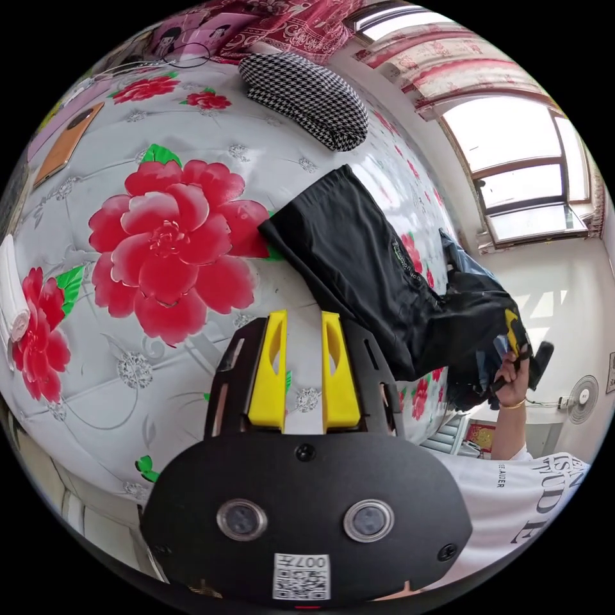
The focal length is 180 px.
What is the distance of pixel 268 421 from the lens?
0.060 m

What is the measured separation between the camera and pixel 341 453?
0.046 metres

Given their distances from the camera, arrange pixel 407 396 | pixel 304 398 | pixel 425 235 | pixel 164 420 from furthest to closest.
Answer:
pixel 425 235 > pixel 407 396 > pixel 304 398 > pixel 164 420

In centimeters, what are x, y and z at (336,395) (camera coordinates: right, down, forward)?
(1.1, 3.4, 7.0)

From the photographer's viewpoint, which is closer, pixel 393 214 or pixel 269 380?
pixel 269 380

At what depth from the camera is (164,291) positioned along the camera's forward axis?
0.134 metres

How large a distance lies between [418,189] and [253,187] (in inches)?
36.96

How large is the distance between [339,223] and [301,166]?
117 millimetres

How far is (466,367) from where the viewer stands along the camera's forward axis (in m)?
0.629

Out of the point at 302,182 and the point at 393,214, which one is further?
the point at 393,214

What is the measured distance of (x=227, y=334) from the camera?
167mm

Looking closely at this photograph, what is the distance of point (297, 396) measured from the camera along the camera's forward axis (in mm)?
209

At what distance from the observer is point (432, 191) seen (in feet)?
3.225

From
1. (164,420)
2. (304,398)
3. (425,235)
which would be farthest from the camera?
(425,235)

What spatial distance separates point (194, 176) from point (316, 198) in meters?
0.178

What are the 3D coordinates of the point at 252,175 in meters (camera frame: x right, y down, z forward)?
(-0.074, -0.179, 0.190)

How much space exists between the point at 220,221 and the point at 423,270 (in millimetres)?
601

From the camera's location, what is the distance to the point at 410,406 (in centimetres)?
40.7

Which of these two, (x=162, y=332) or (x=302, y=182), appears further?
(x=302, y=182)

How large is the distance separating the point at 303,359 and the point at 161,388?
16.1 centimetres

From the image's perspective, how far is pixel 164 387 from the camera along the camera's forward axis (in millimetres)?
125

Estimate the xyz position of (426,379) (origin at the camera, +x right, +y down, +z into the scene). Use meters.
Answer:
(0.372, 0.211, 0.479)

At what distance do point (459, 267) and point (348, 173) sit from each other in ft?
2.730
